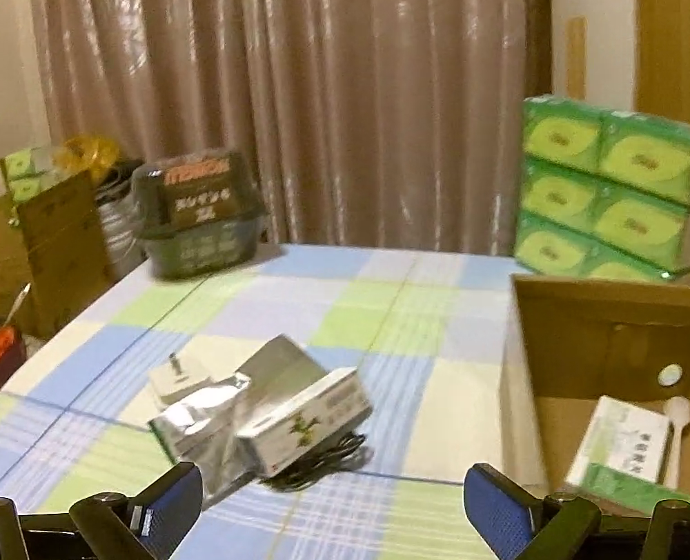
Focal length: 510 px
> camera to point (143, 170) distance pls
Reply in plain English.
Point (143, 170) appears at a camera distance of 72 cm.
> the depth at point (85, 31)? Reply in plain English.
From the look of it, point (85, 31) is 161 cm from the camera.
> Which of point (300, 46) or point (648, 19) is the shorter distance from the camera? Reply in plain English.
Of point (300, 46) and point (648, 19), the shallower in depth is point (648, 19).
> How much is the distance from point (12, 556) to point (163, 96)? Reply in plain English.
In the real scene, point (12, 556) and point (163, 96) are separated by 183 cm, point to point.
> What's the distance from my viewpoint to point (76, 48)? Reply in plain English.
The range from the camera to point (76, 48) is 165 cm.
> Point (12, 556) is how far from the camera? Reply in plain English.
The picture puts point (12, 556) at a depth of 6 cm.
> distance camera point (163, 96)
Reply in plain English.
Point (163, 96) appears at a camera distance of 165 cm.
